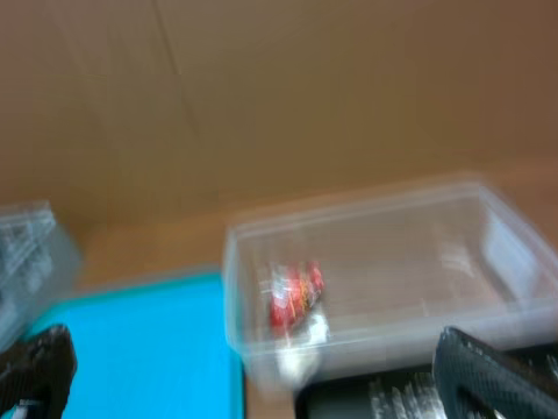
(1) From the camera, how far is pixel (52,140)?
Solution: The depth is 62.8 centimeters.
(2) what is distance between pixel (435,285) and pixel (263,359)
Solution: ~24.7 centimeters
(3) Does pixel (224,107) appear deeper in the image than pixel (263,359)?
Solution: yes
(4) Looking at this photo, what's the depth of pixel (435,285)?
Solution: Its depth is about 47.9 centimeters.
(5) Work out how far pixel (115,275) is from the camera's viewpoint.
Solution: It's 60.3 centimeters away.
